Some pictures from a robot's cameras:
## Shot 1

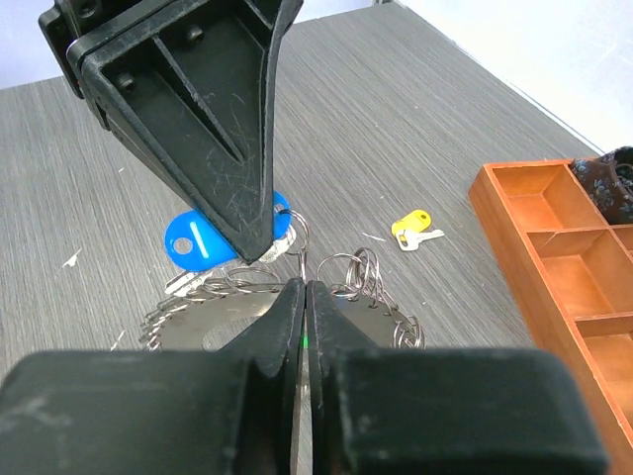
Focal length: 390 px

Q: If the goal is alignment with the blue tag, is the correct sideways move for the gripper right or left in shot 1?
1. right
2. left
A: 2
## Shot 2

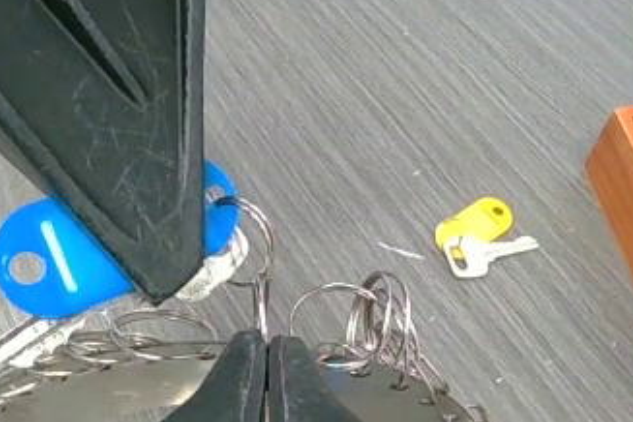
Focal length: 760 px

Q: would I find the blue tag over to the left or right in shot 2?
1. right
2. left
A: 2
